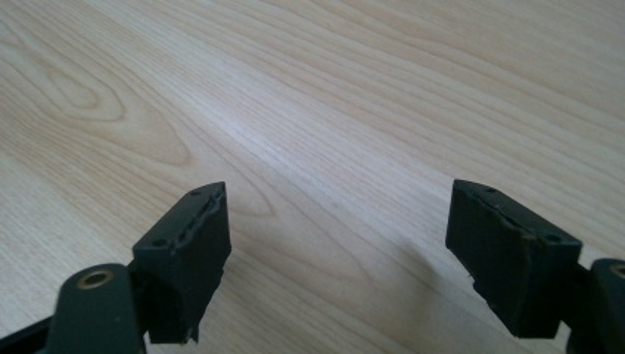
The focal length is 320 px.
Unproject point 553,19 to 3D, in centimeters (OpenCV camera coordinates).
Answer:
(14.0, -9.1, 18.5)

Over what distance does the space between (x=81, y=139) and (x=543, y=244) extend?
0.15m

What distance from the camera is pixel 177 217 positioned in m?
0.07

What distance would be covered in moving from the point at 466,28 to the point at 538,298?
0.16 meters

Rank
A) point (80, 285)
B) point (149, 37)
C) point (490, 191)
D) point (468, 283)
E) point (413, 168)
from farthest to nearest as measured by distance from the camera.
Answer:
point (149, 37) → point (413, 168) → point (468, 283) → point (490, 191) → point (80, 285)

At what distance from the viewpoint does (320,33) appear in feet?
0.54

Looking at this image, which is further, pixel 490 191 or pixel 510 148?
pixel 510 148

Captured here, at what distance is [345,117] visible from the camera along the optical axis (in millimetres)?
140

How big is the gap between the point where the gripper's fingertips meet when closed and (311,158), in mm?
23

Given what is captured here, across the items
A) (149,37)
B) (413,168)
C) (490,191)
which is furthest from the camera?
(149,37)

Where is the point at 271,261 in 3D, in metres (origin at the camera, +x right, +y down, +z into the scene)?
(-0.013, 0.029, 0.108)

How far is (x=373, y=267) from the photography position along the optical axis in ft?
0.36

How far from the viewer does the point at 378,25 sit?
17.2cm

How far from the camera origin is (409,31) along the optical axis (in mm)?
171

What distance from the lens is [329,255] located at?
0.362 ft

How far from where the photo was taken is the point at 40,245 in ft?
0.34

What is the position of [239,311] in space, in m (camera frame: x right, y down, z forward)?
(-0.023, 0.042, 0.100)

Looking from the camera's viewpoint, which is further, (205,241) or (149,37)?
(149,37)

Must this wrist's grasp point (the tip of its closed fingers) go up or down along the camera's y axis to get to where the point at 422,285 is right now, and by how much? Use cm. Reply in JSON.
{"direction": "down", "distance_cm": 3.0}

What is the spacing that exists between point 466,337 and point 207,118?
4.89 inches

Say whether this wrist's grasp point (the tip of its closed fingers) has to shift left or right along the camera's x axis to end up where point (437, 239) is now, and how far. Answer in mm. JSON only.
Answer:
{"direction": "right", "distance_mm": 36}

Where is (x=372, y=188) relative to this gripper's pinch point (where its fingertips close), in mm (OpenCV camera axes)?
(14, -2, 12)

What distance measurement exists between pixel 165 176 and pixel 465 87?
0.459ft

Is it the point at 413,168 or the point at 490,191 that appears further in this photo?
the point at 413,168

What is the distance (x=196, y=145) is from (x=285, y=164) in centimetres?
3.6

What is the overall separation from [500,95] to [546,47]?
0.05 meters

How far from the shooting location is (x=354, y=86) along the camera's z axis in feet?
0.49
